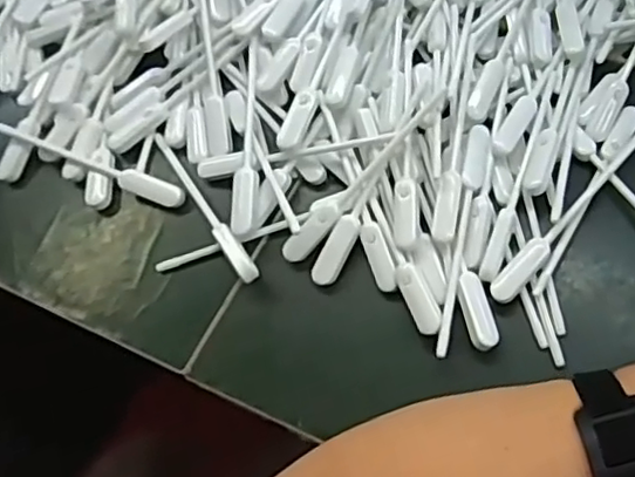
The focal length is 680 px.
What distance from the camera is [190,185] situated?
48.4cm

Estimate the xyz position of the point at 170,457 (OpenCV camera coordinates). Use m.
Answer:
(-0.210, 0.331, 1.241)

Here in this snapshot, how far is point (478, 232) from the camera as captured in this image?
408mm

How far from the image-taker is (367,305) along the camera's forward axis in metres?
0.44

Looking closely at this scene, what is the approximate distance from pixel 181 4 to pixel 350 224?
223 mm

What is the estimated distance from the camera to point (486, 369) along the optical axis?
400mm

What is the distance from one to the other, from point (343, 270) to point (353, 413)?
82 mm

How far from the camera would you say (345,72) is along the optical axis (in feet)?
1.52

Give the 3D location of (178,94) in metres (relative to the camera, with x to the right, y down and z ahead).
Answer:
(-0.095, -0.106, 0.515)

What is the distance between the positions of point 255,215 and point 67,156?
0.474 ft

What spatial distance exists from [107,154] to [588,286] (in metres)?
0.34

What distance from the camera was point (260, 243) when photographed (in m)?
0.46

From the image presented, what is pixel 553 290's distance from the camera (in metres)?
0.39

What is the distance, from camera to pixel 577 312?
0.39 m

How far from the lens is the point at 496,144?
0.42 m

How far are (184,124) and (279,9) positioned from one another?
0.342ft

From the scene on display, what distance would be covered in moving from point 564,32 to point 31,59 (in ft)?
1.31

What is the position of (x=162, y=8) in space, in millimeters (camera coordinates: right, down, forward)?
(-111, -171, 519)
